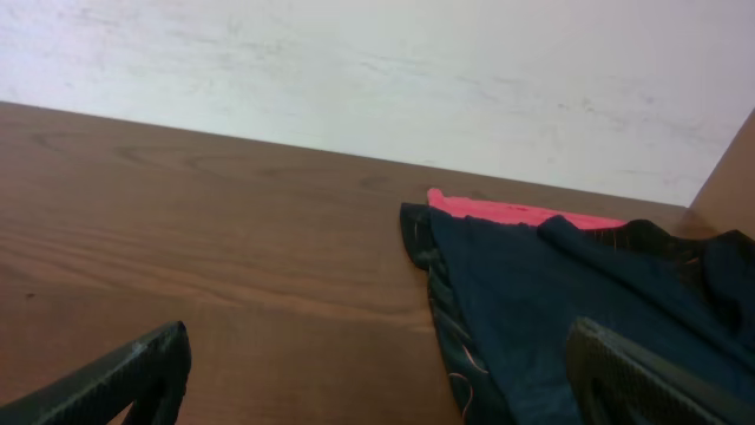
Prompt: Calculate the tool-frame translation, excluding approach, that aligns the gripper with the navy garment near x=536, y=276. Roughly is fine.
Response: Move the gripper 6 in right and 6 in down.

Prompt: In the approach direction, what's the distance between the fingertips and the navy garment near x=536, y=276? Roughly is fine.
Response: Looks like 10 in.

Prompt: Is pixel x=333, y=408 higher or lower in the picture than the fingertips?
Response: Pixel x=333, y=408 is lower in the picture.

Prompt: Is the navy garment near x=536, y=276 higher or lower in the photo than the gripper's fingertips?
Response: The navy garment near x=536, y=276 is higher in the photo.

